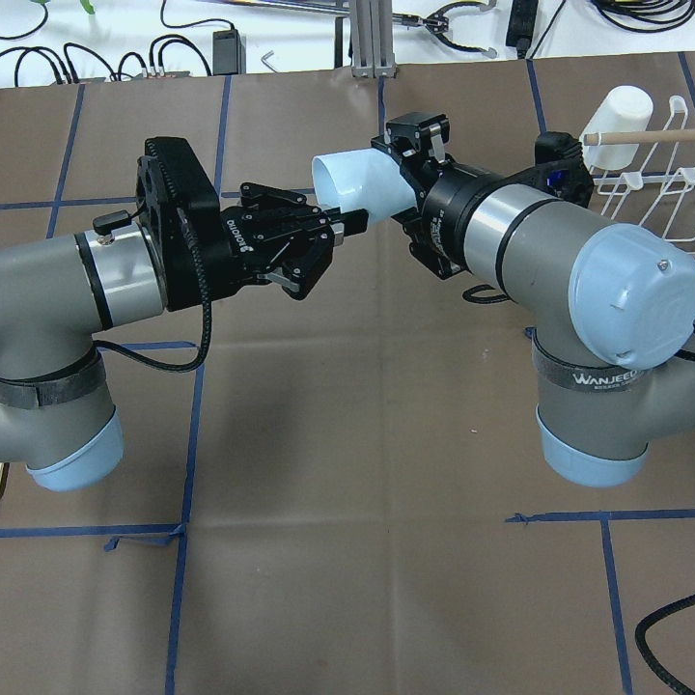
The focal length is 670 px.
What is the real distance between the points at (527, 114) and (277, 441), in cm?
61.9
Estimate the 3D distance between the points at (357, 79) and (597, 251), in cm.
78.1
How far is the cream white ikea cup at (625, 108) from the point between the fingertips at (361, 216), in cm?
42.5
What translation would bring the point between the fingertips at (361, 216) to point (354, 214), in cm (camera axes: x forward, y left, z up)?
-1.5, 0.6, -0.1
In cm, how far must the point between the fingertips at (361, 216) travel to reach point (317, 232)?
5.2
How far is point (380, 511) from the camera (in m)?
0.796
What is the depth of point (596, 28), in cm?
119.8
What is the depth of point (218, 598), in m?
0.765
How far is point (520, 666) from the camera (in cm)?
71.6
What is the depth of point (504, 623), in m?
0.738
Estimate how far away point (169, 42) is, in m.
1.220
